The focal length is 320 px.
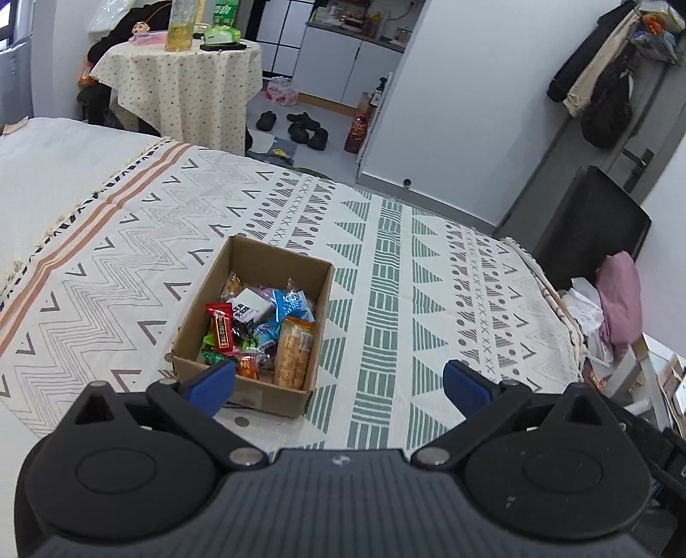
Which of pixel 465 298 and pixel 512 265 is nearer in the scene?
pixel 465 298

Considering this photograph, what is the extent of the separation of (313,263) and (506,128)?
1.486m

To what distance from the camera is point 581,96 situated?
88.3 centimetres

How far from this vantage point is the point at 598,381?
604 millimetres

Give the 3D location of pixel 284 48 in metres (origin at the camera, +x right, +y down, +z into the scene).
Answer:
(-0.538, -2.302, 2.431)

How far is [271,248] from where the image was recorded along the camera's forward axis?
0.415 meters

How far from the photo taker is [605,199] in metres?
0.636

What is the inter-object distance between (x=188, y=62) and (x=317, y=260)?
72.8cm

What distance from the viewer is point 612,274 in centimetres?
66.9

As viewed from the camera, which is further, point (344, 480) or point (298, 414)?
point (298, 414)

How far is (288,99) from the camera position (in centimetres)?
221.8

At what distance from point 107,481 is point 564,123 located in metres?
1.903

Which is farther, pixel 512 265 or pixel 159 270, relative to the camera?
pixel 512 265

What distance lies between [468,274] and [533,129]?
123.2 cm

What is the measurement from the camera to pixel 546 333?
1.890 feet

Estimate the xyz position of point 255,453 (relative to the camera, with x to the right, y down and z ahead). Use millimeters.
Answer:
(-18, 36, 60)

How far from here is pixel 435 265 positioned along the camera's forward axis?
2.148ft
